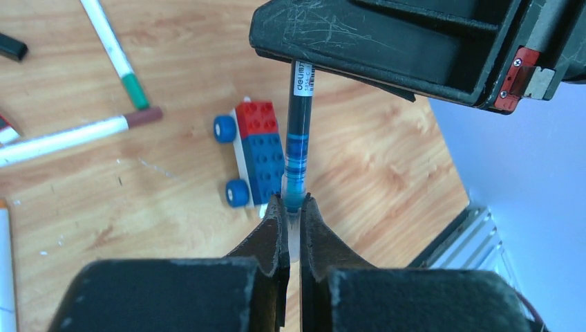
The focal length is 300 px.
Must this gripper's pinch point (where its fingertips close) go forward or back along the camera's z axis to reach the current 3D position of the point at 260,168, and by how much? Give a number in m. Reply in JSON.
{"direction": "forward", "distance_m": 0.117}

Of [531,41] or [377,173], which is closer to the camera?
[531,41]

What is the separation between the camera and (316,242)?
9.0cm

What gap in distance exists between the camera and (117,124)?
0.803ft

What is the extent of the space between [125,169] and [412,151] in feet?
1.277

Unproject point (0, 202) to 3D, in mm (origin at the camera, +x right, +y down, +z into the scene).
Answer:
(-205, 23, 203)

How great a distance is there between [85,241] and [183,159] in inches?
3.94

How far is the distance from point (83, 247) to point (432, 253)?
44.2 centimetres

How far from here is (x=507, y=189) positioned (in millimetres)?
517

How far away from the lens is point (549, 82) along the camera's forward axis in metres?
0.092

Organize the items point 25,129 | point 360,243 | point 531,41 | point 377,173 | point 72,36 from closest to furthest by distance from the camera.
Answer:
point 531,41 → point 25,129 → point 72,36 → point 360,243 → point 377,173

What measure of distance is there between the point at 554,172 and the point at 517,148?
0.061 meters

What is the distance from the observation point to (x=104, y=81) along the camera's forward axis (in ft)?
0.833

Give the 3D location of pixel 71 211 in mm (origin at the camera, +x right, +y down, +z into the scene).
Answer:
(-174, 33, 226)

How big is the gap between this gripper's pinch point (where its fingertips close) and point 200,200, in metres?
0.159

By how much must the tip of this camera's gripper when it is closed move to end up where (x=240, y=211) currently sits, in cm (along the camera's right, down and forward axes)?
(-5.6, 2.6, 14.9)

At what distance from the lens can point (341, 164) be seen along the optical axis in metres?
0.382

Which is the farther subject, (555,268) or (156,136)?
(555,268)

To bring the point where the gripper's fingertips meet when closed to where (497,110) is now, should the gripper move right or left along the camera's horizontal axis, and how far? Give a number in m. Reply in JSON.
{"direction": "right", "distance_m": 0.069}

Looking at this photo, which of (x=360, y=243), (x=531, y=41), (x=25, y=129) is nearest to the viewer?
(x=531, y=41)

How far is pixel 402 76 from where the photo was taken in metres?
0.105

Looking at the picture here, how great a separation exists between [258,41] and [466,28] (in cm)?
6.9

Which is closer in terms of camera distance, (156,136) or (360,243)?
(156,136)

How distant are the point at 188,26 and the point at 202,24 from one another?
0.049 ft

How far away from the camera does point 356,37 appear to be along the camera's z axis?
0.336 ft

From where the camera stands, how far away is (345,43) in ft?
0.337

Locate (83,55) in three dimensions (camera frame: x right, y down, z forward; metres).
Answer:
(-0.181, -0.095, 0.249)
